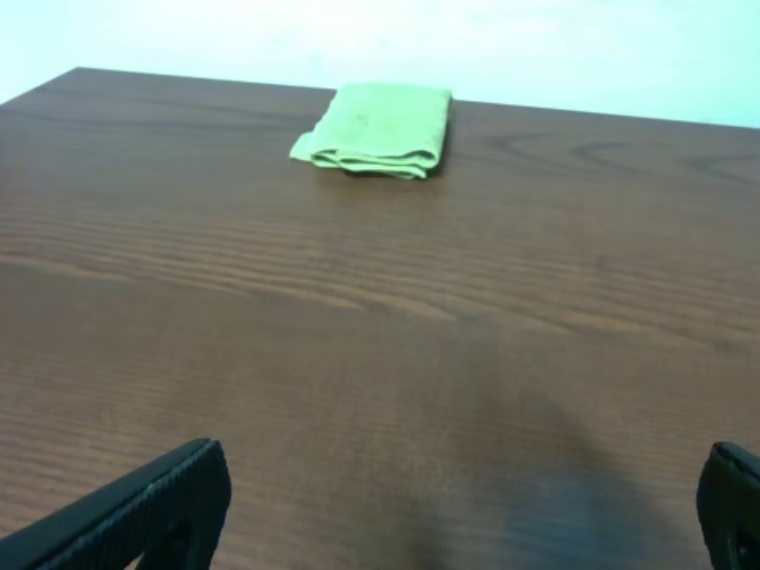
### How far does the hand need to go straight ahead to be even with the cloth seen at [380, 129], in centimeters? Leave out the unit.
40.4

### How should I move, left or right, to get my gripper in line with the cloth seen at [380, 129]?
left

